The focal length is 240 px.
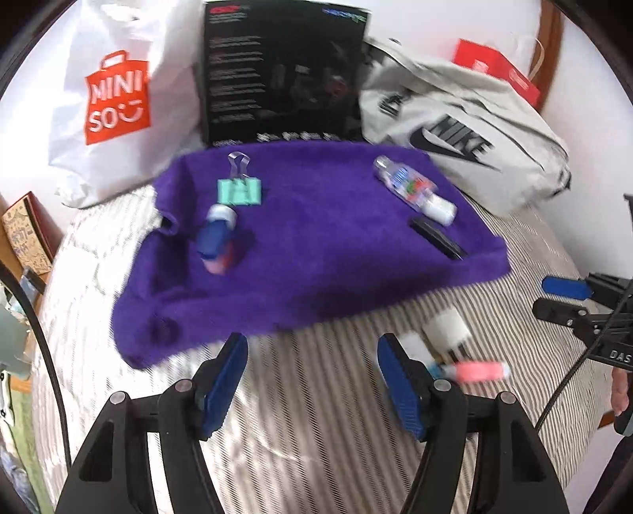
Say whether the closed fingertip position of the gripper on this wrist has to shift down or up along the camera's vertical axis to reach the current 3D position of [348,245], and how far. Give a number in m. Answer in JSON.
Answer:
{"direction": "up", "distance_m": 0.061}

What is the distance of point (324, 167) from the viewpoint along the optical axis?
28.5cm

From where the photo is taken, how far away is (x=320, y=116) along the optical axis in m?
0.298

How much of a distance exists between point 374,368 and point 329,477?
8.5cm

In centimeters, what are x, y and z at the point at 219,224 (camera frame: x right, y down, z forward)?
(-7.1, -3.8, 17.3)

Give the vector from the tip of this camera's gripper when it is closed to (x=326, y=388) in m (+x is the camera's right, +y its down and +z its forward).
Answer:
(0.009, 0.042, 0.020)

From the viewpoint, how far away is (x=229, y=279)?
183 millimetres

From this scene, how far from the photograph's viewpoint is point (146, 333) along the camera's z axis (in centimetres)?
12.1

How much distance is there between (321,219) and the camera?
234mm

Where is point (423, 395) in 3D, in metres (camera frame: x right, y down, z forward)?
(0.037, 0.040, 0.068)

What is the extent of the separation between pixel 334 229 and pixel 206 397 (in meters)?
0.190

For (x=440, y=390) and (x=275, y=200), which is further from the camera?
(x=275, y=200)

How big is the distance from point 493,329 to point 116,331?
310 millimetres

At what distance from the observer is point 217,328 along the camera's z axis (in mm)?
150

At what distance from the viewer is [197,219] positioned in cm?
21.6

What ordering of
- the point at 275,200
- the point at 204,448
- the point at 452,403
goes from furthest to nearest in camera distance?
the point at 275,200, the point at 204,448, the point at 452,403

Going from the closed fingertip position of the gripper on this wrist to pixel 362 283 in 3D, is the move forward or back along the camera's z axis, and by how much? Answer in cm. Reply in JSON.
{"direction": "forward", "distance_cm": 2.7}

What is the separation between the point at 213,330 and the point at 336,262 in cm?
11.3

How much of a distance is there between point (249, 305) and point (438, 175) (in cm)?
29.0

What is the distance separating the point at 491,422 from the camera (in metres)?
0.055

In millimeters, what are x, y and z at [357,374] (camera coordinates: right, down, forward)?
(31, 70, 158)

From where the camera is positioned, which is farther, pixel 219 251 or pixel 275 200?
pixel 275 200

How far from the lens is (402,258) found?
8.57 inches

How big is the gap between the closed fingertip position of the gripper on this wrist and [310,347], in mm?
40

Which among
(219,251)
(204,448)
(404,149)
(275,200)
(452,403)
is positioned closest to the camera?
(452,403)

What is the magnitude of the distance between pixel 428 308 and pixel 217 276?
179mm

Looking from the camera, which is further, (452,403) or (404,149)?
(404,149)
